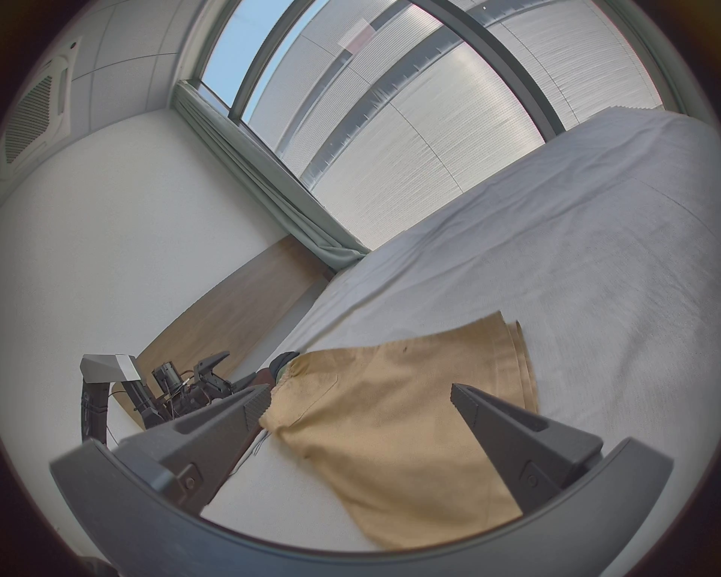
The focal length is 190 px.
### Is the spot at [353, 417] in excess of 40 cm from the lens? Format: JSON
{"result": false}

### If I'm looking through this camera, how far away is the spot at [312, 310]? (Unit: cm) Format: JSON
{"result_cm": 106.9}

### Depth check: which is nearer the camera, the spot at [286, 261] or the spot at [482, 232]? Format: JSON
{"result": "spot at [482, 232]"}

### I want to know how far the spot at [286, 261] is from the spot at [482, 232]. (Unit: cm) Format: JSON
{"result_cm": 118.8}

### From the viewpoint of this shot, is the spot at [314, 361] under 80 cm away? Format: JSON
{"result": true}

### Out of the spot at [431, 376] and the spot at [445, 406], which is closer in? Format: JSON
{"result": "spot at [445, 406]"}

